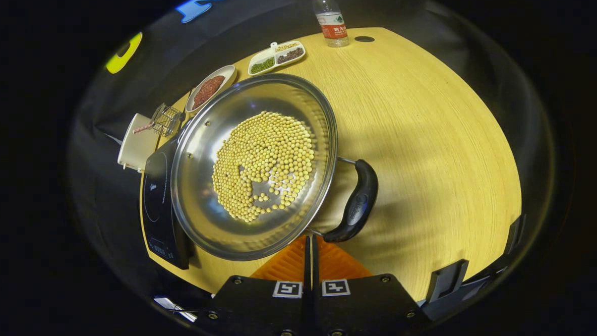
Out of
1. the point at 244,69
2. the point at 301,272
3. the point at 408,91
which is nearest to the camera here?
the point at 301,272

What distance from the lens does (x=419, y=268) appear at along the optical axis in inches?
4.81

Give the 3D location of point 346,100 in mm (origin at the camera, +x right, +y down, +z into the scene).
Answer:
(79, -128, 240)

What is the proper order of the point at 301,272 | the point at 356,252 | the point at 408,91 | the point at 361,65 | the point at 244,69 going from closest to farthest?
1. the point at 301,272
2. the point at 356,252
3. the point at 408,91
4. the point at 361,65
5. the point at 244,69

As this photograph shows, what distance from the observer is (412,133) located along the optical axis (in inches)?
7.31

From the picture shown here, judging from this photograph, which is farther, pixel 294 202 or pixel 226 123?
pixel 226 123

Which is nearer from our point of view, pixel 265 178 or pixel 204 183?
pixel 265 178

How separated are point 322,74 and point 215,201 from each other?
1.108 ft

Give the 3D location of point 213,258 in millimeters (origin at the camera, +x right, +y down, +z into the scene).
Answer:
(-164, 190, 227)

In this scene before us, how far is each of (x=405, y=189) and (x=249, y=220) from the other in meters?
0.210

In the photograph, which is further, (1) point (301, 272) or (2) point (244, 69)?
(2) point (244, 69)

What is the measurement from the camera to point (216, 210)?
229mm

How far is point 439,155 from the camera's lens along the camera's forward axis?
160 mm

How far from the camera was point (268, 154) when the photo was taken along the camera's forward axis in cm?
22.6

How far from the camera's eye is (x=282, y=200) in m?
0.202

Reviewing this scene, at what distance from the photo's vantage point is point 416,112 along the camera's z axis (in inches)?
7.52

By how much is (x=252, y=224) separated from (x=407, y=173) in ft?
0.715

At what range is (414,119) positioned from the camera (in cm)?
19.0

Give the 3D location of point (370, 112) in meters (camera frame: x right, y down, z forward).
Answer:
(0.110, -0.099, 0.218)

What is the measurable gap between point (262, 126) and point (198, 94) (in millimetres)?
368

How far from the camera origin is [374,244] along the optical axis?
15.9cm

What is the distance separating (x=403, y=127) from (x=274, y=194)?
21.4 cm

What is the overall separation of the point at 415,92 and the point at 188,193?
1.469 feet
